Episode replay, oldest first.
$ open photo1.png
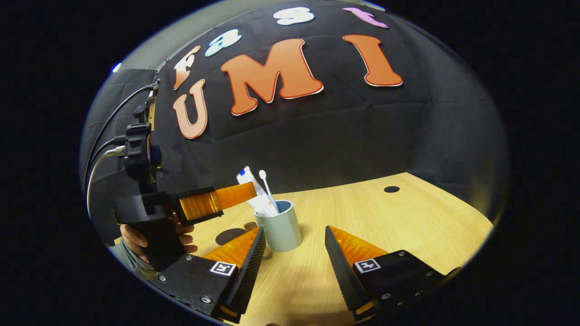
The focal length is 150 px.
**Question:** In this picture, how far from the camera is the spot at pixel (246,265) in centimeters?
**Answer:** 7.6 cm

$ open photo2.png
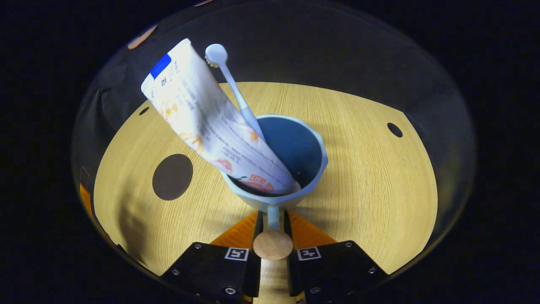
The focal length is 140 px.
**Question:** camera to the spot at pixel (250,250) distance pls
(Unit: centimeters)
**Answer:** 6.9 cm

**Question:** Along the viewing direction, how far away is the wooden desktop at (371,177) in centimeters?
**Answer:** 17.7 cm

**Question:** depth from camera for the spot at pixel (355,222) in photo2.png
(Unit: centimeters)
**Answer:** 14.0 cm

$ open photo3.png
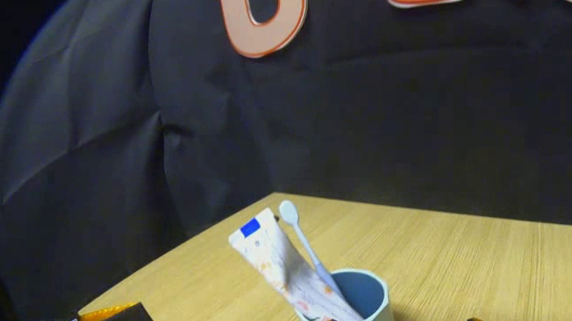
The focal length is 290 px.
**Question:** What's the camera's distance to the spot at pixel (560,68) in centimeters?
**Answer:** 20.5 cm

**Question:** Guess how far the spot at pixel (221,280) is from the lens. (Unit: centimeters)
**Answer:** 45.3 cm

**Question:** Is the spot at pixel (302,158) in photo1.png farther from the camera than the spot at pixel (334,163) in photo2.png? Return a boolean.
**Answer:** true

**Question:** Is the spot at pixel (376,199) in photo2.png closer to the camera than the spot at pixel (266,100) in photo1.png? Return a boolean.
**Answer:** true

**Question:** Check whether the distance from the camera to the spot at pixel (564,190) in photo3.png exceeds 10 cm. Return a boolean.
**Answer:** true

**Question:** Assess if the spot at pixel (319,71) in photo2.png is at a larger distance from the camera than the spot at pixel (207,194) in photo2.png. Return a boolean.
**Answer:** true

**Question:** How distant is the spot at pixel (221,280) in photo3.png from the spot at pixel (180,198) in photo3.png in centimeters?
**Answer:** 40.0 cm

